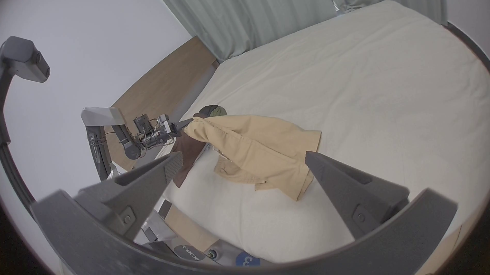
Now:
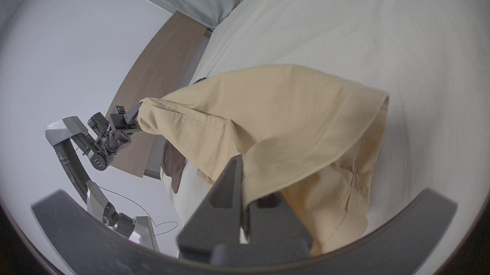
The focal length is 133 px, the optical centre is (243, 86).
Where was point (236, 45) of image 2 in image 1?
[248, 91]
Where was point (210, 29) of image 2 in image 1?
[219, 61]
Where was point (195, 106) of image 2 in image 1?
[233, 129]
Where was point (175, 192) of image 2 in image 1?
[178, 186]
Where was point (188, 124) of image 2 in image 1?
[230, 139]
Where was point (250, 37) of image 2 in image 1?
[260, 90]
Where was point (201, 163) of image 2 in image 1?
[236, 161]
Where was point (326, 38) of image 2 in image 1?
[304, 111]
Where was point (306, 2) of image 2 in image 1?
[300, 84]
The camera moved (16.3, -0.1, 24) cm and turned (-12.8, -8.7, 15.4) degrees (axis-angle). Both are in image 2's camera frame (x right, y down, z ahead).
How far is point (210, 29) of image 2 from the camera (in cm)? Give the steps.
Same point in image 1: (219, 61)
Lens distortion: small
Without the rotation = (219, 61) rotated by (12.8, 8.7, -15.4) degrees = (228, 35)
Disparity in x = 228 − 210 = 18 px
Pixels from centre = 228 − 243 = -15 px
Depth = (focal length × move right − pixels from centre × move ahead) ÷ disparity = (133 × 16.3 − (-15) × 24) ÷ 18 = (2167.9 − (-360)) ÷ 18 = 2527.9 ÷ 18 = 140.4 cm
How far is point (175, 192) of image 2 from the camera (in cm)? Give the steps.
Same point in image 1: (178, 186)
Lens distortion: too large to triangulate
Depth ≈ 40.2 cm
